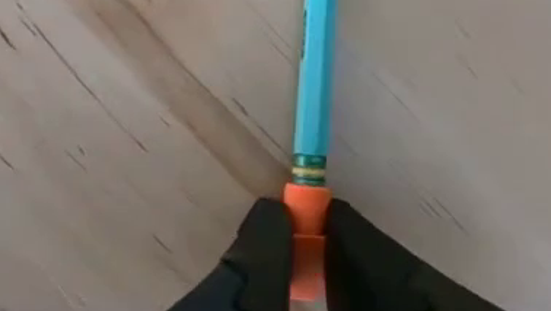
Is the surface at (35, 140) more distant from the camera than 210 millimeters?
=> Nope.
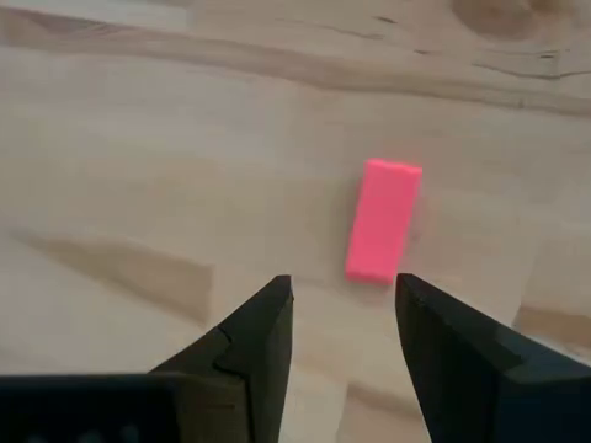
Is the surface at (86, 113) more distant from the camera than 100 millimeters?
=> Yep.
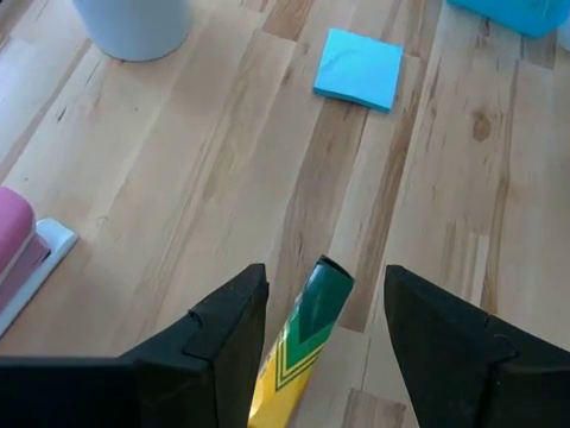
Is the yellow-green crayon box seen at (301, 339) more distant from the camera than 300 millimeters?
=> Nope.
